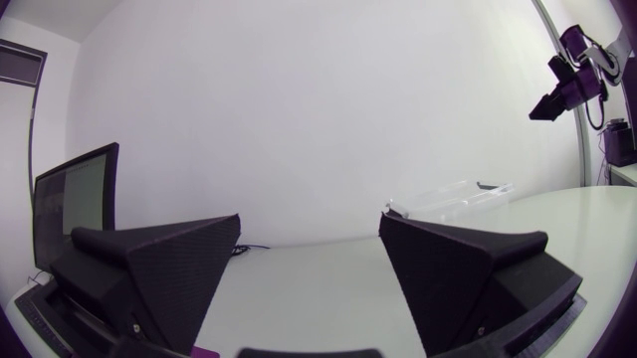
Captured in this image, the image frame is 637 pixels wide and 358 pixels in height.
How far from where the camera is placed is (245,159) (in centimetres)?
84.5

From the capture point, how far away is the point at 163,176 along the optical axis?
0.909m

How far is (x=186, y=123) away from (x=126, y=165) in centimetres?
51.3

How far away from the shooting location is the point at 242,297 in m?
0.452

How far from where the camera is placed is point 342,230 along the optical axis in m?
0.792

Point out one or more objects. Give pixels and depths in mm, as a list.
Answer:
- container [453, 195]: 511 mm

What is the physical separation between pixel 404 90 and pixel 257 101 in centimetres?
56.1

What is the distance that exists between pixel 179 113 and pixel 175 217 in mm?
479

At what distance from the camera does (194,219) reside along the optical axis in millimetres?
884

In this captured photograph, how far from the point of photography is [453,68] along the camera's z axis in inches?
28.37

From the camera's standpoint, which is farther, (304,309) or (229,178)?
(229,178)

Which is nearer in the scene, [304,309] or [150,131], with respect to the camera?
[304,309]

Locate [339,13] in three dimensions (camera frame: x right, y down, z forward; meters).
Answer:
(0.127, -0.617, 0.783)

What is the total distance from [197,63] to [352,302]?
3.524 feet

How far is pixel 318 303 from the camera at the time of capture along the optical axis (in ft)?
1.326

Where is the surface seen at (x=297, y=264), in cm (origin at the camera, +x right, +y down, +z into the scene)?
(-3.7, 31.0, 63.7)

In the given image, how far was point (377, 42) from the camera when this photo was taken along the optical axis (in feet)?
2.511

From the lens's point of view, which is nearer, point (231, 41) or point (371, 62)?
point (371, 62)
